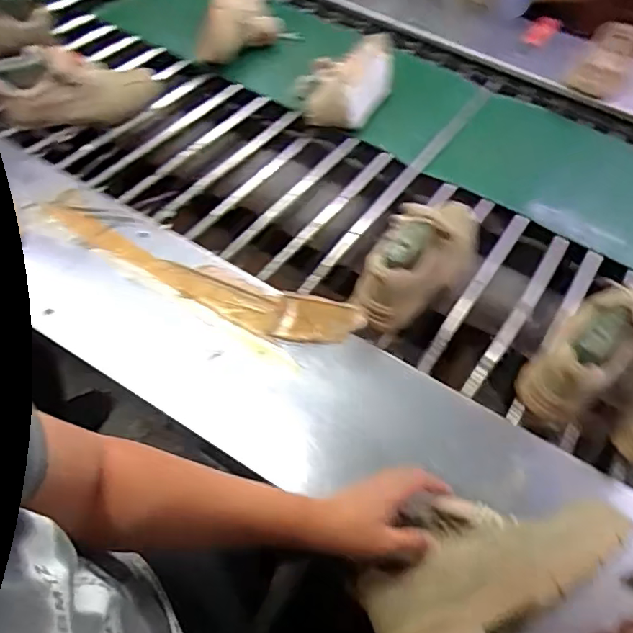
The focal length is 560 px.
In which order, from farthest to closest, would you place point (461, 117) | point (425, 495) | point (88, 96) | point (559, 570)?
point (461, 117)
point (88, 96)
point (425, 495)
point (559, 570)

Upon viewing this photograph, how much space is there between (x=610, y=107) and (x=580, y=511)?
1.11m

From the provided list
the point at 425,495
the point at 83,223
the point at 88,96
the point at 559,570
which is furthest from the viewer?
the point at 88,96

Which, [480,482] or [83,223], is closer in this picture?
[480,482]

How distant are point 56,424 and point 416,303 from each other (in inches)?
20.01

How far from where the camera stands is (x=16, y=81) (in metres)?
1.06

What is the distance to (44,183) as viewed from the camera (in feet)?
3.08

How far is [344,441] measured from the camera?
2.237ft

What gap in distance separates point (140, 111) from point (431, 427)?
883 mm

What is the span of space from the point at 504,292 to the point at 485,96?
47.8 centimetres

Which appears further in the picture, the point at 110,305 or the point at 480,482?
the point at 110,305

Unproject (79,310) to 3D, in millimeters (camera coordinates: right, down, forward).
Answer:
(-334, -8, 797)

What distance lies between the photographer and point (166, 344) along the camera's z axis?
0.77 m

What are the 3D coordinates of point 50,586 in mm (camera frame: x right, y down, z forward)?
(-148, 150, 310)

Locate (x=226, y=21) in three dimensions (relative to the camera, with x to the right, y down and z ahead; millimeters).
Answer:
(-217, -712, 1380)

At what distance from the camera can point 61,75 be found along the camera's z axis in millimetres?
1088

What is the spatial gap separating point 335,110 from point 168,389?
0.69 m

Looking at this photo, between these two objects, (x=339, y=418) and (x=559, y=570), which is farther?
(x=339, y=418)

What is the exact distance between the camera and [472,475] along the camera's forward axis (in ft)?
2.13

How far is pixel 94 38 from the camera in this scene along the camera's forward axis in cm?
142.4

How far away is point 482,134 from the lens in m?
1.24

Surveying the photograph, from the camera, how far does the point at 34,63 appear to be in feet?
3.59

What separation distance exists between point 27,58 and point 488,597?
1.17 metres
